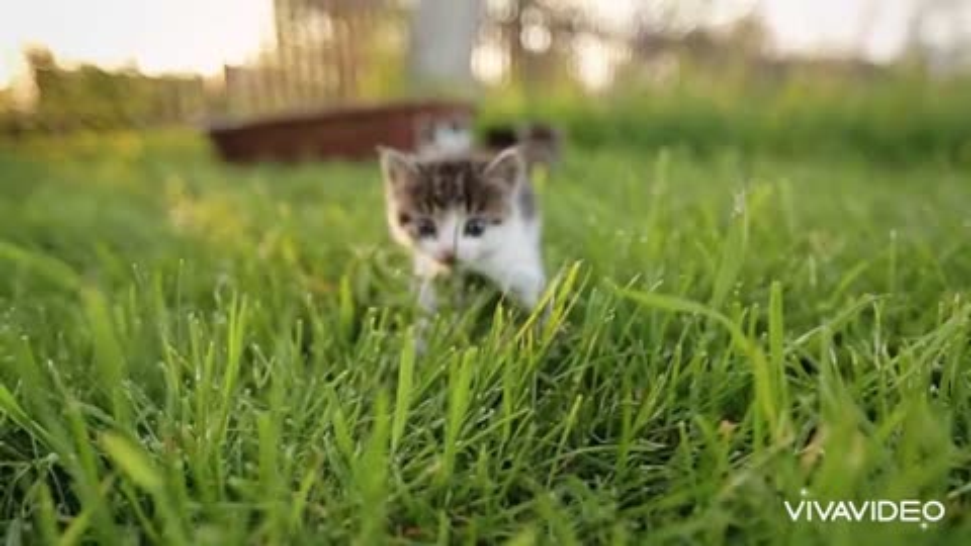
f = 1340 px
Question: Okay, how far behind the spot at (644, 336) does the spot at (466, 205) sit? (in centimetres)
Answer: Roughly 18.2 centimetres

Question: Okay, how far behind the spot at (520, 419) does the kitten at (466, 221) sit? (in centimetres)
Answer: Roughly 21.4 centimetres

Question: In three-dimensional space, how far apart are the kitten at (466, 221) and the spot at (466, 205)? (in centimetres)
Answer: Roughly 1.3 centimetres

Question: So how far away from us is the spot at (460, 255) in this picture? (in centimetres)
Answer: Roughly 67.5 centimetres

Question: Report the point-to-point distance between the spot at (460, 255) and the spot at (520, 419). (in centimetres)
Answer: Roughly 20.3 centimetres

